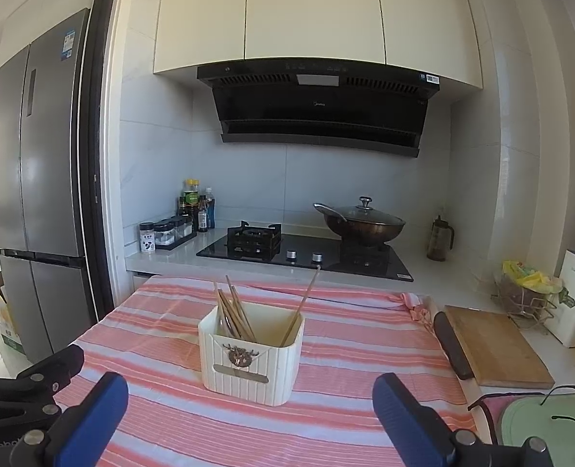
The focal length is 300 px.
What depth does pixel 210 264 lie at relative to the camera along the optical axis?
0.938 metres

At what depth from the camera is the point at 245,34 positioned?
92.1cm

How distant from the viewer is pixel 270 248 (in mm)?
1123

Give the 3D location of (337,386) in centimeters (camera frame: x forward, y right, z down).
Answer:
(48.9, 9.8, 27.5)

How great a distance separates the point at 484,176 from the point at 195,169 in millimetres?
1296

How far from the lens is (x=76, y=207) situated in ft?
2.887

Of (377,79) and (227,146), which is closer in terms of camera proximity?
(377,79)

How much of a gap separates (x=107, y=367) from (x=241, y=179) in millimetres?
1107

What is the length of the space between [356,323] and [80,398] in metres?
0.651

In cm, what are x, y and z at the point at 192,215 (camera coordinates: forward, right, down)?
(133.9, -43.6, -9.3)

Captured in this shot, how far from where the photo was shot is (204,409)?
40.5cm

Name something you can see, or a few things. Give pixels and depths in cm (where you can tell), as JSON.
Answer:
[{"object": "cream ribbed utensil holder", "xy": [252, 355], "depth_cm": 41.3}, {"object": "wooden cutting board", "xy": [496, 350], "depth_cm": 48.5}, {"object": "green mat", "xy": [569, 440]}]

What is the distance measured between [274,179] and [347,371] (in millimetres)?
1035

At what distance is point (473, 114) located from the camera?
0.950 metres

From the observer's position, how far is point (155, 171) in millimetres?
1114

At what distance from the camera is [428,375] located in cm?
51.0

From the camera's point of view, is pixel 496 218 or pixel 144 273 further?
pixel 144 273

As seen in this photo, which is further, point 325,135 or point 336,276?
point 325,135
